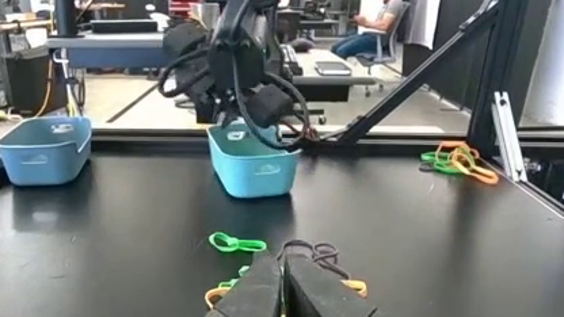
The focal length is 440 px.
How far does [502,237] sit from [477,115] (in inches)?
11.70

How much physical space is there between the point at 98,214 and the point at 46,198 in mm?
91

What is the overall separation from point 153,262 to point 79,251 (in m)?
0.08

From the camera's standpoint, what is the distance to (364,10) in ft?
16.01

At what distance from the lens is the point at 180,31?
0.57m

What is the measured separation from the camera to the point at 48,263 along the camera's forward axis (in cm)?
38.6

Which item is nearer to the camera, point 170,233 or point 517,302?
point 517,302

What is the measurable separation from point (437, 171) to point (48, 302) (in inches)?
20.99

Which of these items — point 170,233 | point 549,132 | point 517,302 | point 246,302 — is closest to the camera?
point 246,302

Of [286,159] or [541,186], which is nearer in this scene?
[286,159]

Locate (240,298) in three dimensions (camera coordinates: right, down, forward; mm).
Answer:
(-7, 25, 76)

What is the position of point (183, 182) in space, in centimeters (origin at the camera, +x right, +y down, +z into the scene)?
(-13.3, 3.2, 58.2)

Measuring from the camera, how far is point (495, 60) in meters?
0.70

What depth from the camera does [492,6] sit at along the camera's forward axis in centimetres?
67.3

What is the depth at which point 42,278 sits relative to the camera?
36.5 cm

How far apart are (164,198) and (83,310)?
218 millimetres

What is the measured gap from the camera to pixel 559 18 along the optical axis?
358.3 cm

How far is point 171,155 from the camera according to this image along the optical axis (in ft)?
2.23

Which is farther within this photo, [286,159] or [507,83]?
[507,83]

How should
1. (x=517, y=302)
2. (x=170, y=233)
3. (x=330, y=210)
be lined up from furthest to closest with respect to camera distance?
1. (x=330, y=210)
2. (x=170, y=233)
3. (x=517, y=302)

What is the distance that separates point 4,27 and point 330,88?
11.558 feet

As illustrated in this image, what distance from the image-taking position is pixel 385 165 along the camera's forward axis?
2.187ft

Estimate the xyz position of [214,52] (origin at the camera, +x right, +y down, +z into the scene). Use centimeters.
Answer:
(-6.7, -10.4, 43.6)
